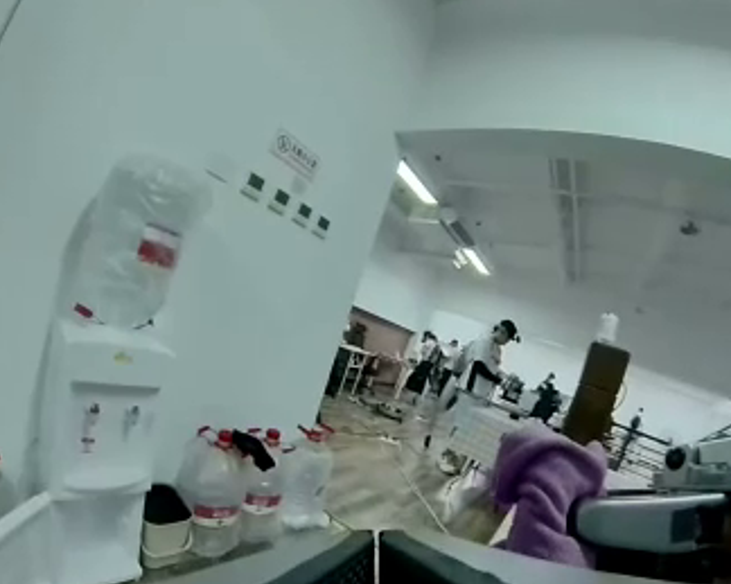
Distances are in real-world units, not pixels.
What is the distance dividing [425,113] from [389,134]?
8.55 inches

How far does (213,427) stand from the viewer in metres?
1.232

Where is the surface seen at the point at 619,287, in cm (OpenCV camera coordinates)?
(358.1, -20.3, 421.9)

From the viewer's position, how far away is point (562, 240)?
4.180 m

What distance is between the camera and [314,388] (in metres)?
1.680

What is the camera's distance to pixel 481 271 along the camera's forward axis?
16.355 ft

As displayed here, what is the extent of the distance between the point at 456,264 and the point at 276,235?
162.58 inches

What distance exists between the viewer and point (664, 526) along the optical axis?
11.9cm

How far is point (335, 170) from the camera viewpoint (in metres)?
1.517

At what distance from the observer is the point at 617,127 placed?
3.872 feet

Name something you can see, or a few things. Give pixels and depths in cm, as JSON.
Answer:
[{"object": "dispenser", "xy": [109, 436], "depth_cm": 72.1}]

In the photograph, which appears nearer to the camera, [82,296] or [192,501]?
[82,296]

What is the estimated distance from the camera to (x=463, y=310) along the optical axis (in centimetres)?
504.7

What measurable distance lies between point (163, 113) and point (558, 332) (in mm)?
4980

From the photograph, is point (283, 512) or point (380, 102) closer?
point (283, 512)

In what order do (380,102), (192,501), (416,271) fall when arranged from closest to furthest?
(192,501) → (380,102) → (416,271)

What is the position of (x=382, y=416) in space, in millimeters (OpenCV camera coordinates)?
(221, 1601, 4181)

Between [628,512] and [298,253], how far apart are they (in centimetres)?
141.6
